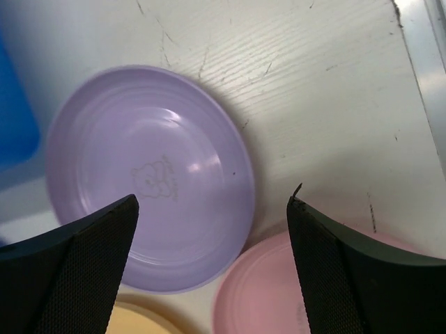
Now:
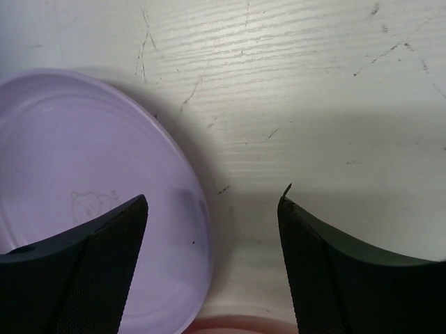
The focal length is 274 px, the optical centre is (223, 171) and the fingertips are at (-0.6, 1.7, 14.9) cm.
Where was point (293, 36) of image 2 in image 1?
out of view
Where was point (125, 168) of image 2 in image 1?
[169, 136]
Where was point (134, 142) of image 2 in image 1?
[171, 113]
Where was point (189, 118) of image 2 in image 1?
[207, 79]
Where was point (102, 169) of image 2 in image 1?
[151, 142]
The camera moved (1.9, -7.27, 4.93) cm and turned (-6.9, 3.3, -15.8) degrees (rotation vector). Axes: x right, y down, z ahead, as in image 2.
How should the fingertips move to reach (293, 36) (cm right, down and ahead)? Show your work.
Match in image 1: out of view, so can't triangulate
Depth: about 13.8 cm
Right of the camera = (x - centre x) * depth / focal length = (293 - 223) * 13.8 / 274 = 3.5 cm
Down from the camera = (y - centre y) * depth / focal length = (36 - 171) * 13.8 / 274 = -6.8 cm
From the fingertips = (right, down, depth) - fingertips = (3.5, -6.8, 13.8) - (-0.6, 1.7, 14.9) = (4.1, -8.5, -1.1) cm
Between the fingers? no
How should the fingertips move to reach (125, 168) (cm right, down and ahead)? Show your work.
Match in image 1: (169, 136)
Lens distortion: small
Without the rotation = (169, 136) rotated by (6.9, -3.3, 15.8) degrees = (168, 85)
Parallax in y = 85 - 168 = -83 px
Pixels from centre = 85 - 171 = -86 px
Depth = (focal length * move down - pixels from centre * move ahead) / parallax = (274 * (-7.27) - (-86) * 4.93) / (-83) = (-1991.98 - (-423.98)) / (-83) = -1568 / (-83) = 18.9 cm
Right of the camera = (x - centre x) * depth / focal length = (125 - 223) * 18.9 / 274 = -6.8 cm
Down from the camera = (y - centre y) * depth / focal length = (168 - 171) * 18.9 / 274 = -0.2 cm
From the fingertips = (right, down, depth) - fingertips = (-6.8, -0.2, 18.9) - (-0.6, 1.7, 14.9) = (-6.2, -1.9, 4.0) cm
Between the fingers? no
